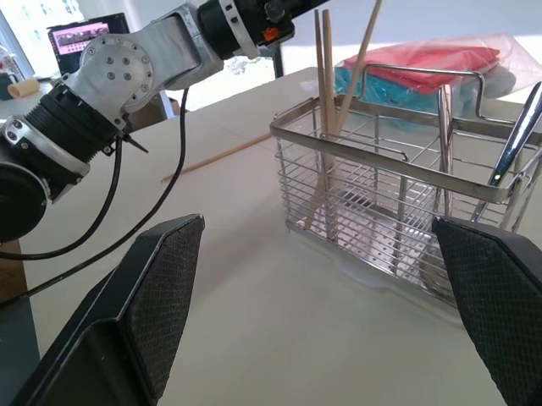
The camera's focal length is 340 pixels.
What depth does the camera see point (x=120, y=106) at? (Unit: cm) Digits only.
26.4

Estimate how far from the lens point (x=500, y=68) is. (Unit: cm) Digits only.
56.3

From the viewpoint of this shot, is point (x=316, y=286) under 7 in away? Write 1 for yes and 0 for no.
0

